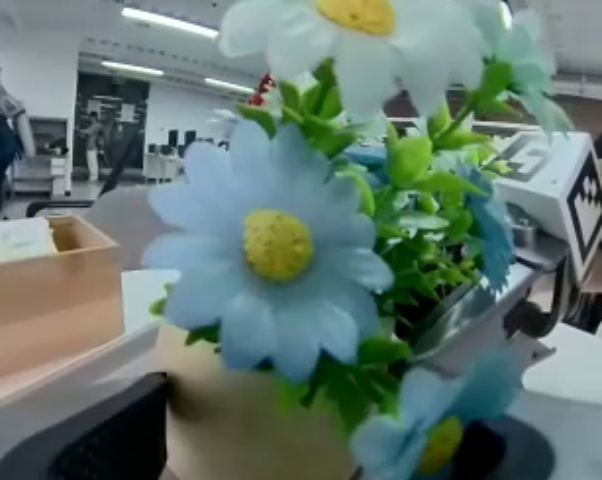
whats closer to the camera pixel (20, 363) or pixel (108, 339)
pixel (20, 363)
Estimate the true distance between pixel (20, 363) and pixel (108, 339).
2.7 in
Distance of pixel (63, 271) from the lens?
6.5 in
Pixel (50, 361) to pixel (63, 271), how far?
2.7 in
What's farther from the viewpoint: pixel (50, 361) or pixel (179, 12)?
pixel (179, 12)
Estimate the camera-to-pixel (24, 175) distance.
137.0 in
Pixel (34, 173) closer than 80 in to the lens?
no
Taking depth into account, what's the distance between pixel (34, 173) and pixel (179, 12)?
132.4 in
